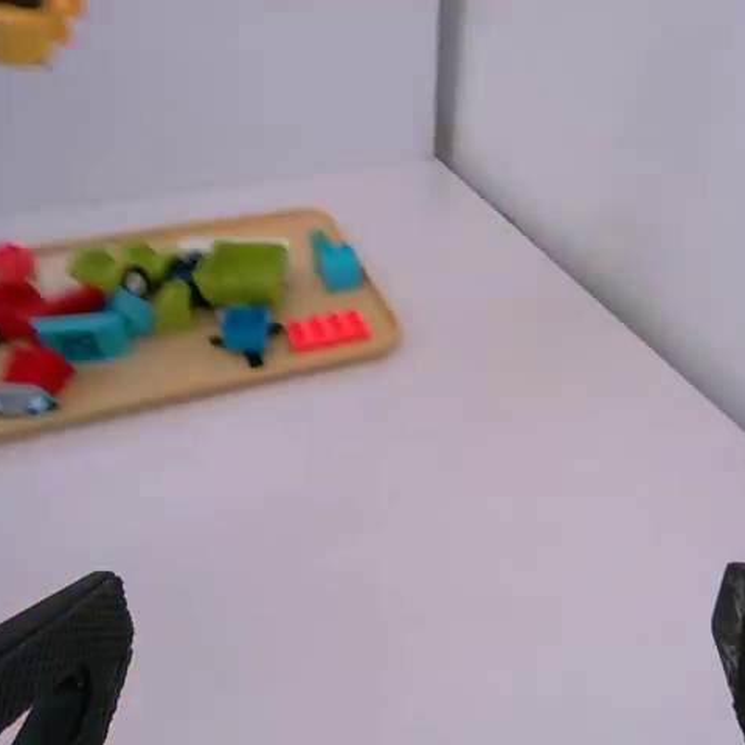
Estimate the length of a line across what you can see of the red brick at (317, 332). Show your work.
Physical size: about 6.4 cm
Edges: (287, 339), (364, 322)
Size in the image = sqrt((364 - 287)^2 + (339 - 322)^2) = 79 px
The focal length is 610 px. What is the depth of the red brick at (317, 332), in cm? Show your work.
Depth = focal length * physical size / size in the image = 610 * 6.4 / 79 = 49.4 cm
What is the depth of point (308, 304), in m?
0.540
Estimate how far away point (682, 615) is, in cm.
32.8
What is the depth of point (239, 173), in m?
0.744
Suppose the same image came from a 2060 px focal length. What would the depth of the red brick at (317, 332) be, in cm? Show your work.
Depth = focal length * physical size / size in the image = 2060 * 6.4 / 79 = 166.9 cm
